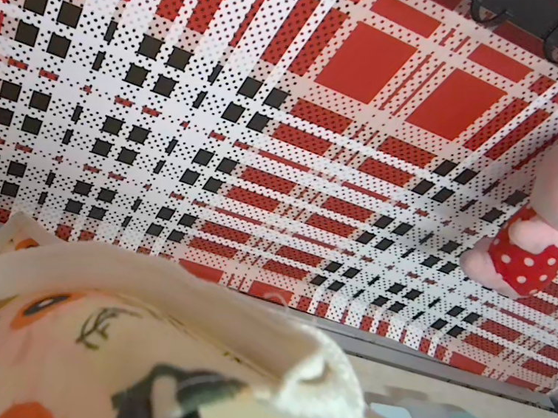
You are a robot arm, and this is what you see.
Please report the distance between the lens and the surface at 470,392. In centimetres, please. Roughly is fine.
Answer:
86
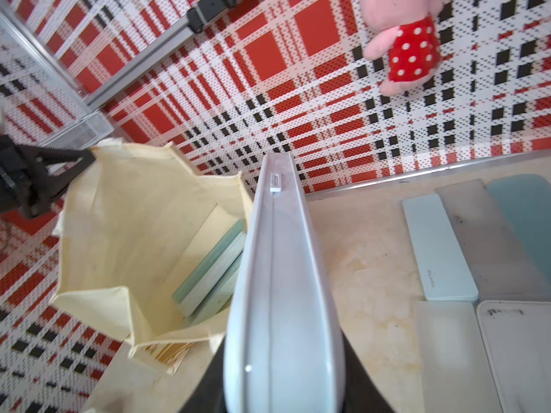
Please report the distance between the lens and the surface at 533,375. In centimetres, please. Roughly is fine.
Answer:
23
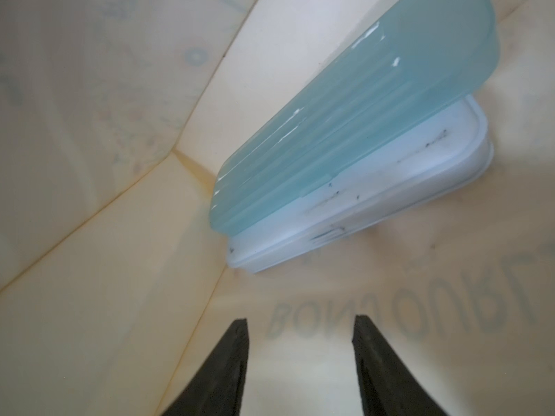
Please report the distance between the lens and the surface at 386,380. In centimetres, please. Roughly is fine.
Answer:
7
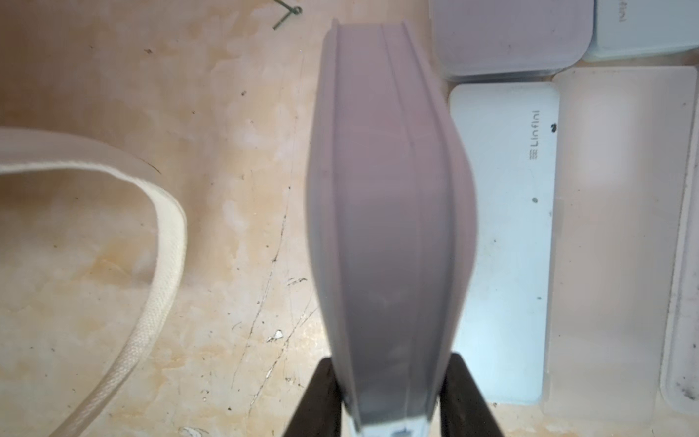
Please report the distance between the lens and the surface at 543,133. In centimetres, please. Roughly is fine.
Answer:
18
